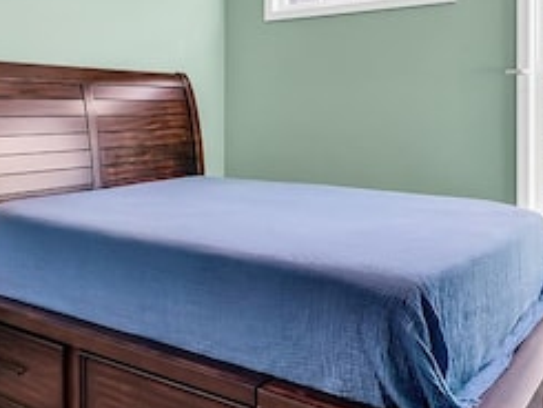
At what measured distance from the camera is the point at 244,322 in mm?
1923

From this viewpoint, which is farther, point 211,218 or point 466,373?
point 211,218

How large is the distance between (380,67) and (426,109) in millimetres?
378

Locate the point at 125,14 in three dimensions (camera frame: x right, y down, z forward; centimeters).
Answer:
(-88, -114, 376)

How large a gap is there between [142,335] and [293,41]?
260 cm

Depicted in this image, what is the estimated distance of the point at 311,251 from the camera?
1.96 m

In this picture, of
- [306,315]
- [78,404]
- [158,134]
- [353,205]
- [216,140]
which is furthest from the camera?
[216,140]

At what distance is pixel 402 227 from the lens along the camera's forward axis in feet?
7.62

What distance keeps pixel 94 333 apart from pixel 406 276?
108 cm

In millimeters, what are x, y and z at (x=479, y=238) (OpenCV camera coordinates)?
(654, 95, 2182)

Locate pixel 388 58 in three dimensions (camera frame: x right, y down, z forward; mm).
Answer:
(682, -863, 3832)

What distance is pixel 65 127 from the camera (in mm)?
3193

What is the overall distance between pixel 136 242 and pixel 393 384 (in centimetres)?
93

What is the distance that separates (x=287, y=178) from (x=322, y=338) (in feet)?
8.68

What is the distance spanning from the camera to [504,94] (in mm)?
3491

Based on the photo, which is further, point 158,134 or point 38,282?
point 158,134

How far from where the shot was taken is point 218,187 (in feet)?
11.1

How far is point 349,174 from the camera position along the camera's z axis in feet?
13.4

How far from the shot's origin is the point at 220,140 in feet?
15.2

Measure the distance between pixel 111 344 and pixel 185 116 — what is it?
6.88 ft

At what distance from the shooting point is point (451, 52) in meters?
3.62

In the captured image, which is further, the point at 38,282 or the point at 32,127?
the point at 32,127

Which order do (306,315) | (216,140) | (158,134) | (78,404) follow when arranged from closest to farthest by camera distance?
1. (306,315)
2. (78,404)
3. (158,134)
4. (216,140)
